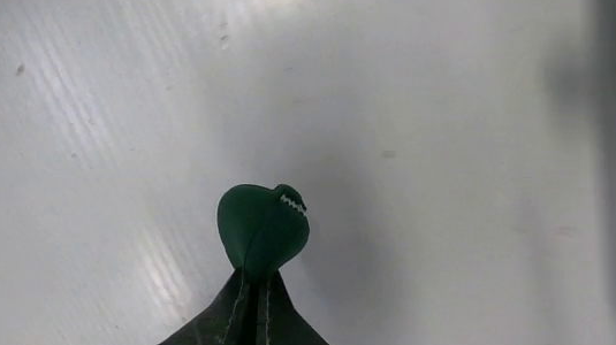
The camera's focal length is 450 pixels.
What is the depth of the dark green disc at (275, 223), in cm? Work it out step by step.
Actual span ≈ 2.6 cm
Edge pixels: (222, 241), (307, 213)
Apparent span = √((307 - 222)² + (241 - 213)²) = 89 px
Depth = focal length × actual span / apparent span = 450 × 2.6 / 89 = 13.1 cm
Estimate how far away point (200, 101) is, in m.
0.17
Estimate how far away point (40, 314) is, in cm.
20.3
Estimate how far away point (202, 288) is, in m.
0.20
